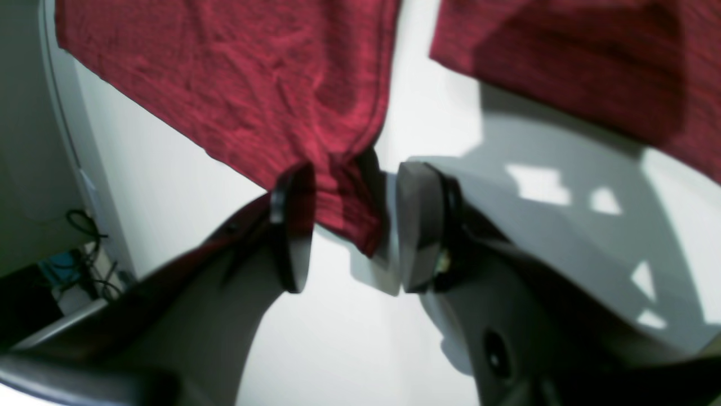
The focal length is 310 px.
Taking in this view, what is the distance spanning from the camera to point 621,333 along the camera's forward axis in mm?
51

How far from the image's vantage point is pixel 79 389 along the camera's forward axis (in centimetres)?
4.1
